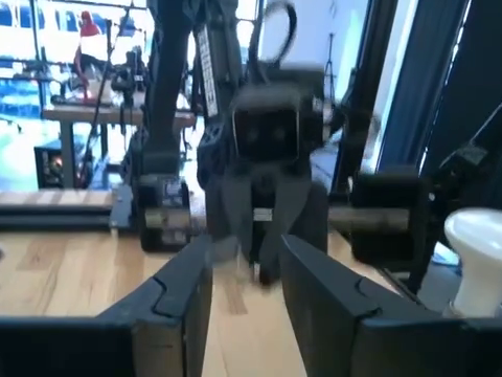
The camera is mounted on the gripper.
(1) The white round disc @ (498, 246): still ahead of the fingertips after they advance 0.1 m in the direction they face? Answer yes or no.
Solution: Yes
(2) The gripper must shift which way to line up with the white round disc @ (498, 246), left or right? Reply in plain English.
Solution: Relative to my fingers, the white round disc @ (498, 246) is on my right.
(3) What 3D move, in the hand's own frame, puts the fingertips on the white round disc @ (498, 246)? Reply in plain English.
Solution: Measured from the fingertips in gripper coordinates, the white round disc @ (498, 246) lies 0.225 m right, 0.084 m down and 0.153 m forward.
